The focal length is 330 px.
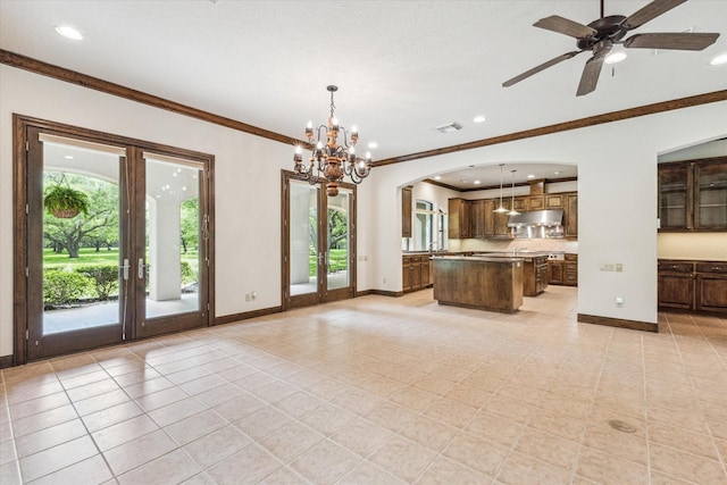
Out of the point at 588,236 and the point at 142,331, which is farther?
the point at 588,236

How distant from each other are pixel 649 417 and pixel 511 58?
3.37 metres

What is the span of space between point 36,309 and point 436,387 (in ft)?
13.9

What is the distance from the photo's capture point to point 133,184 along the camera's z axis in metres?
4.21

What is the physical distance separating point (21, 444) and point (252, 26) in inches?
138

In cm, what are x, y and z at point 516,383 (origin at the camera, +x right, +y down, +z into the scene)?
(140, 129, 301)

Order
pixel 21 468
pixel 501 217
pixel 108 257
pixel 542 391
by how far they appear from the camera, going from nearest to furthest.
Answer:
pixel 21 468
pixel 542 391
pixel 108 257
pixel 501 217

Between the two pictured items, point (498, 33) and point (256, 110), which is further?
point (256, 110)

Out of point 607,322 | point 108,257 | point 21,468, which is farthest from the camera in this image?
point 607,322

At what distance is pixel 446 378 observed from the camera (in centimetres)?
312

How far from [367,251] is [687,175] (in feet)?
20.3

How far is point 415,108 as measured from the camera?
4.68 metres

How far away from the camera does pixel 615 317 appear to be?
489cm

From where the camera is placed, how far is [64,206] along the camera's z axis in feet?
12.3

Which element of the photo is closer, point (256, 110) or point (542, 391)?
point (542, 391)

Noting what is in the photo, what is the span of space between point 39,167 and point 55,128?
460 millimetres

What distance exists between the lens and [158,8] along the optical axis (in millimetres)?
2656

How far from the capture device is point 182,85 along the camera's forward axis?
4.00 m

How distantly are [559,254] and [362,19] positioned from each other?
28.9ft

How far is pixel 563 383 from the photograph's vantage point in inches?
118

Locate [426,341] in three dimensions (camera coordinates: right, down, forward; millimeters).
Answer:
(819, 1283, 4270)

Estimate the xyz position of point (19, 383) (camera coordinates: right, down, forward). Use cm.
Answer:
(-313, 128, 300)

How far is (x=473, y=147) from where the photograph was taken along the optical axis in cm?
629
